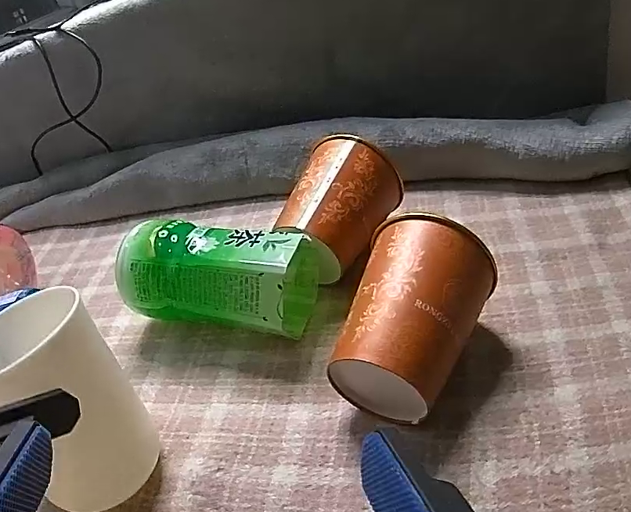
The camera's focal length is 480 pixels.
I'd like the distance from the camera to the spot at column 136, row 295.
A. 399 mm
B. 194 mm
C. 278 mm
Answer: C
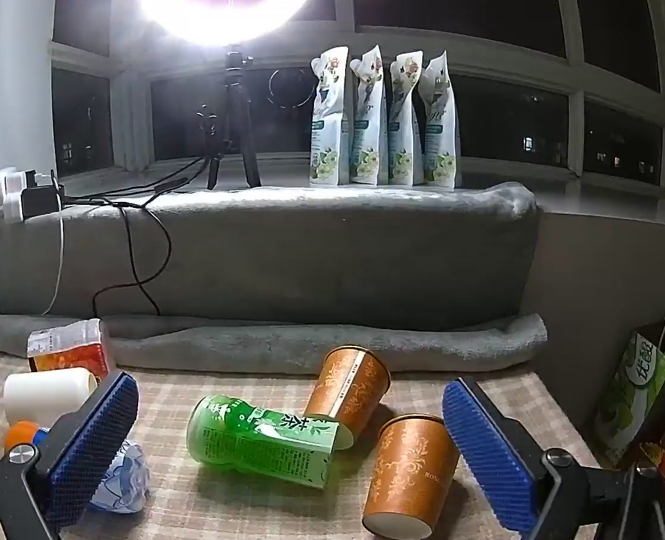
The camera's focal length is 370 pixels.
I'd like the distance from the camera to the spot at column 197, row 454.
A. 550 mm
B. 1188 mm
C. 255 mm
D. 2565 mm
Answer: C
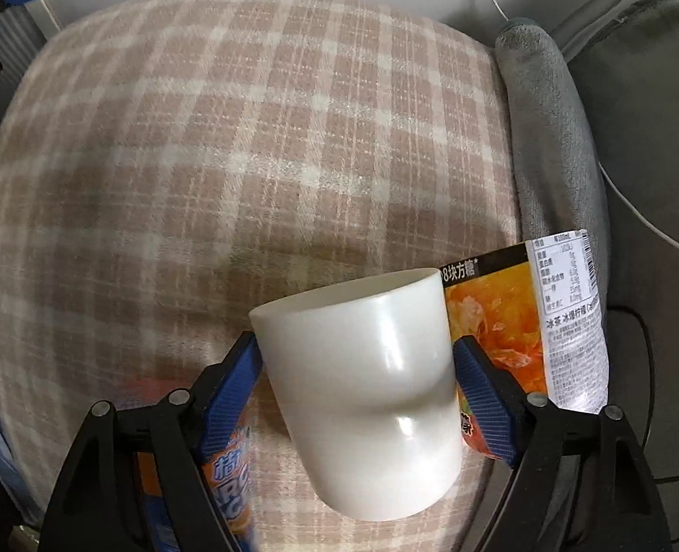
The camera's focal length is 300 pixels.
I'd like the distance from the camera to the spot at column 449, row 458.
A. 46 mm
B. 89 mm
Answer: B
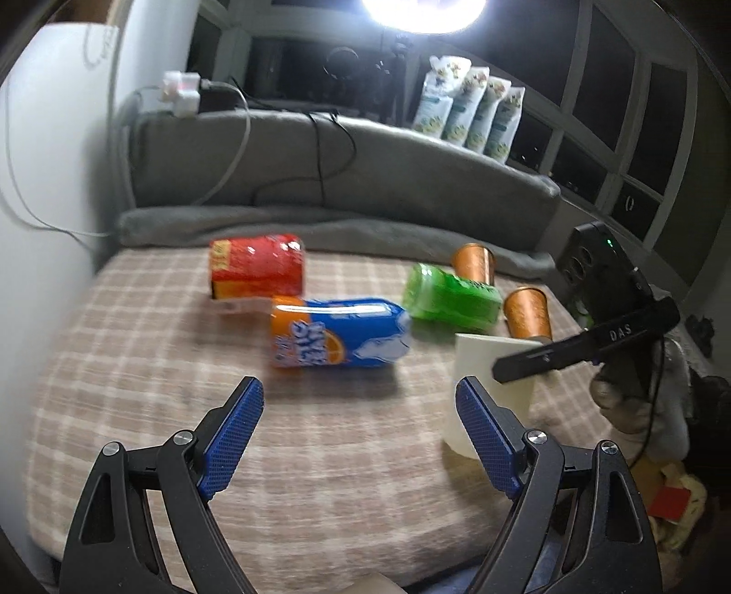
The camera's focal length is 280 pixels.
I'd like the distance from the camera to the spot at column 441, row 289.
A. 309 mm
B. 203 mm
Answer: A
